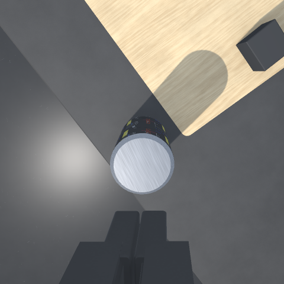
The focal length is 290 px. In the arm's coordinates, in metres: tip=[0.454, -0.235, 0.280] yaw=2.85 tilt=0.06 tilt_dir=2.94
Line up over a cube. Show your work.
Cube: pixel (264, 46)
Going straight down, the gripper lands at: (145, 134)
Offset right in the picture ≈ 0.146 m
Offset up in the picture ≈ 0.091 m
Picture right, in the arm's axes = (cos(yaw), sin(yaw)) = (cos(2.85), sin(2.85)) = (-0.958, 0.287)
Picture up, in the arm's axes = (-sin(yaw), cos(yaw)) = (-0.287, -0.958)
Move = offset right * picture right + offset up * picture up = 0.146 * (-0.958, 0.287) + 0.091 * (-0.287, -0.958) = (-0.166, -0.045) m
Target = tip + move = (0.454, -0.235) + (-0.166, -0.045) = (0.288, -0.280) m
Length of the move = sqrt((-0.166)^2 + (-0.045)^2) = 0.172 m
Lined up before the move (within 0.02 m)? 0.172 >= 0.02, so no
